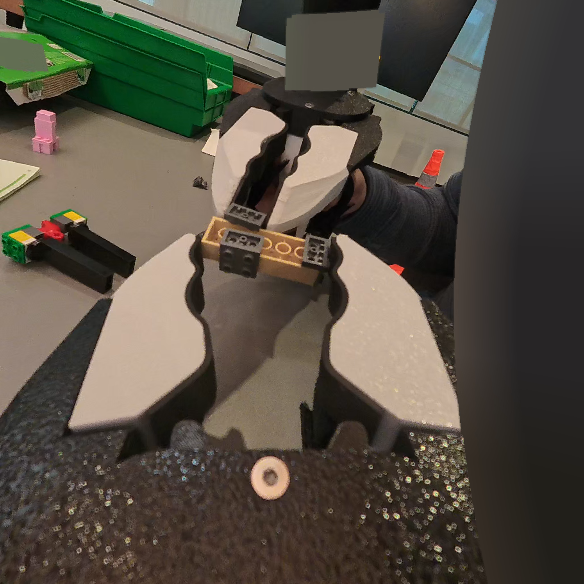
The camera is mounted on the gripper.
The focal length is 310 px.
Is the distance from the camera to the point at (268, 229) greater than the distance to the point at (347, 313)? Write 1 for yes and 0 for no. 1
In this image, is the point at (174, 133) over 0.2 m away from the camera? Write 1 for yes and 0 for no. 1
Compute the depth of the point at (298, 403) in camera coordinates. 0.198 m
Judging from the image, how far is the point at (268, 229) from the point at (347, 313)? 0.060 m
